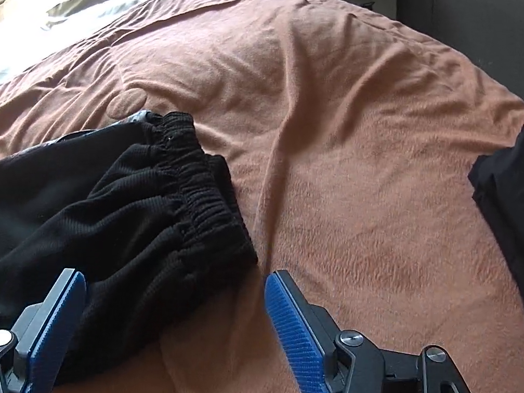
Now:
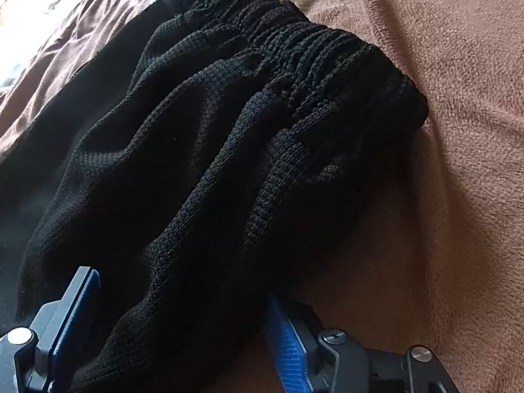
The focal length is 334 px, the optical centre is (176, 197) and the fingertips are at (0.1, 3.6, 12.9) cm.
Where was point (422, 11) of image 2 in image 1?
[304, 189]
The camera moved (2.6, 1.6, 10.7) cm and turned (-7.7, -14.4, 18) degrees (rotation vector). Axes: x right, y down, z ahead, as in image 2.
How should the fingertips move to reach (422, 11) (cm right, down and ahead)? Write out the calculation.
In image 1: (304, 189)
Lens distortion: too large to triangulate
Depth ≈ 12.0 cm
Right of the camera ≈ 13.2 cm
Down from the camera ≈ -10.0 cm
Offset = (right, down, depth) − fingertips = (13.2, -10.0, 12.0) − (0.1, 3.6, 12.9) = (13.1, -13.6, -0.9) cm
Would closing now pinch that exact spot? no
